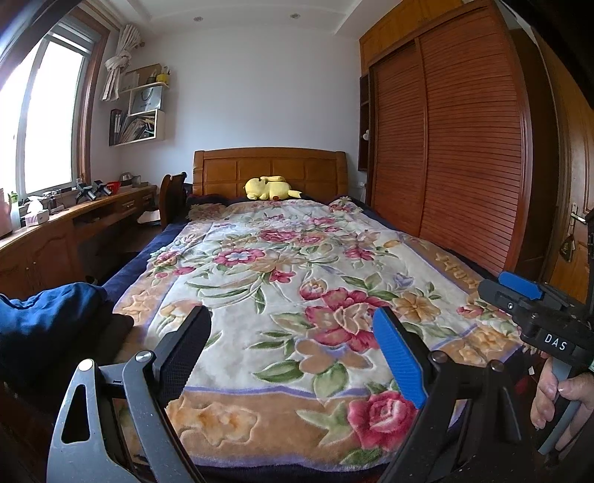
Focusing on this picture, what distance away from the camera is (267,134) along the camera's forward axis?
1.946 metres

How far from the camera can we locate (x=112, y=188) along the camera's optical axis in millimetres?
1349

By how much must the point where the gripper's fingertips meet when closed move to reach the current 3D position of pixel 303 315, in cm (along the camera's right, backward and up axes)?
(3.1, -45.0, -13.4)

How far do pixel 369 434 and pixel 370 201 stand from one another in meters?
1.868

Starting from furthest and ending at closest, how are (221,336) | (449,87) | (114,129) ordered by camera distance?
(114,129)
(449,87)
(221,336)

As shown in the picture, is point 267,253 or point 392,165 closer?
point 267,253

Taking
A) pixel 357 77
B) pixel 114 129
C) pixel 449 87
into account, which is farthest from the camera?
pixel 357 77

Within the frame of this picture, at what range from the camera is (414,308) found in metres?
0.591

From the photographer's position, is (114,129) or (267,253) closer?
(267,253)

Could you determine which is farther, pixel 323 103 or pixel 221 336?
pixel 323 103

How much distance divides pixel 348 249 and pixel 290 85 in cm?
177.4

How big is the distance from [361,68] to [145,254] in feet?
8.287

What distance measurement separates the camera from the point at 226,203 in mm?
1764

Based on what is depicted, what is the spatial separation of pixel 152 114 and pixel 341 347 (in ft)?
7.300

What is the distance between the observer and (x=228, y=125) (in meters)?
1.849

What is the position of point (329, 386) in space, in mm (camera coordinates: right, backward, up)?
(69, -356, -243)

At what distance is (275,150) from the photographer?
196.6cm

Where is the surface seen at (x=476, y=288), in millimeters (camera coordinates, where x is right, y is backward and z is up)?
(649, -605, -134)

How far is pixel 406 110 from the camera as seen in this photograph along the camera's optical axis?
1.185 m

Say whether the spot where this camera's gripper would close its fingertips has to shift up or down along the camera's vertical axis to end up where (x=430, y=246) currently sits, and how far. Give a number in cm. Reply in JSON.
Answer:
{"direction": "up", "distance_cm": 5.1}

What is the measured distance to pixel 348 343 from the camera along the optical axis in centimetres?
46.9

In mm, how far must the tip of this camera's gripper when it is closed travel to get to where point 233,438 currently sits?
267

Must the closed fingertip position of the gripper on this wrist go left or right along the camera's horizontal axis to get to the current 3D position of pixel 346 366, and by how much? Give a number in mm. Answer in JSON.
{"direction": "right", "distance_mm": 109}

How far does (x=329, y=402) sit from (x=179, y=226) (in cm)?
126.4

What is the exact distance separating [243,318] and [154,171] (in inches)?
79.52

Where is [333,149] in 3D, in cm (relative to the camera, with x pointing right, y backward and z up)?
(41.1, -208.9, 100.2)

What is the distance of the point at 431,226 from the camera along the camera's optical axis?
1.145 meters
